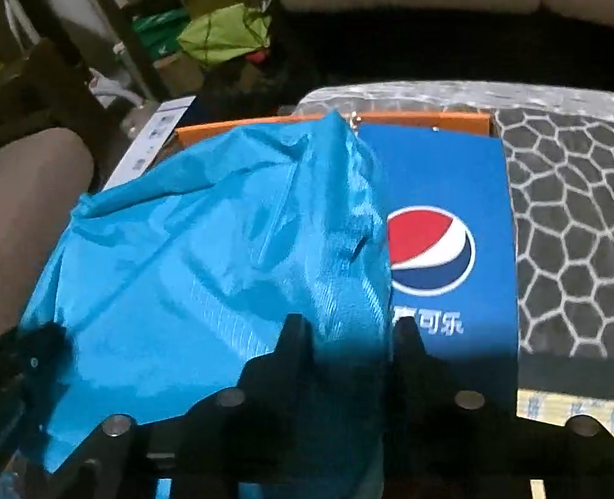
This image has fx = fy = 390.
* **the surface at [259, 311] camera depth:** 13.9 cm.
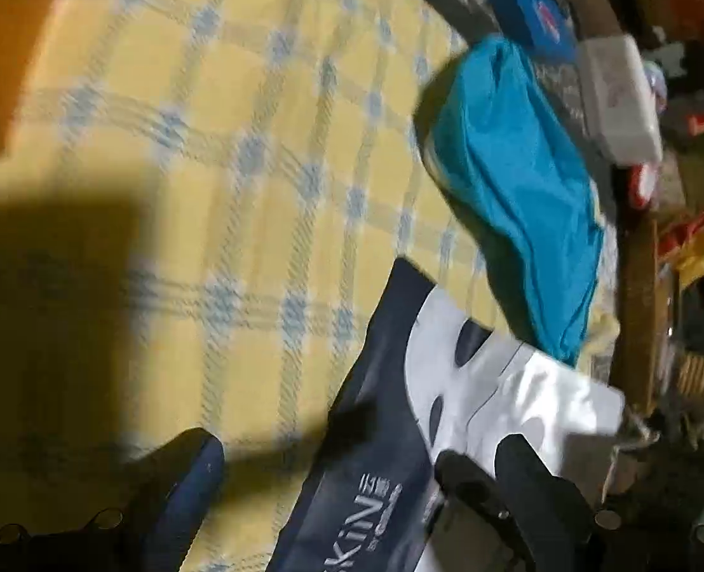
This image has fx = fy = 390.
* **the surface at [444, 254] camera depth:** 18.7 cm.
